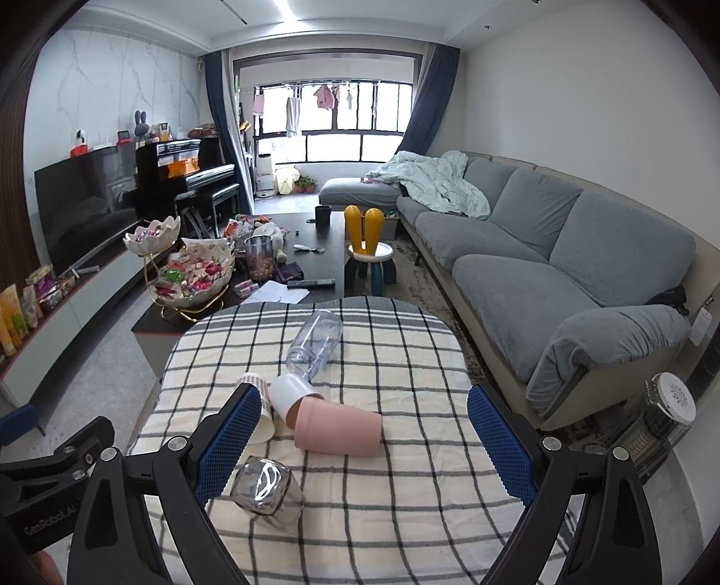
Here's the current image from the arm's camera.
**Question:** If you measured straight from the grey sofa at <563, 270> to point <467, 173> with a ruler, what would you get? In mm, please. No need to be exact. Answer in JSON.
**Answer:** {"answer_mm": 1527}

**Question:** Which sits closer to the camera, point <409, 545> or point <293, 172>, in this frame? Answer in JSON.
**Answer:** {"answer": "point <409, 545>"}

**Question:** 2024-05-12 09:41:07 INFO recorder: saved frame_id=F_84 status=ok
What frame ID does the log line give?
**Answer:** The log line gives the frame ID as F_84.

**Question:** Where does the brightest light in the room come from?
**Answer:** The large window at the back

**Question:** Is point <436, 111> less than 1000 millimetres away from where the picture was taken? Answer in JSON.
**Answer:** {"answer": false}

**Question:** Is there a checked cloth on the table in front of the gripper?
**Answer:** Yes, a checked cloth covers the table.

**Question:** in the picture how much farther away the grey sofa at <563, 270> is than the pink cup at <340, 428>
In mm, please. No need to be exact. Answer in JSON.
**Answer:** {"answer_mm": 789}

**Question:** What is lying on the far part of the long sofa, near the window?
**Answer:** A crumpled pale blue blanket

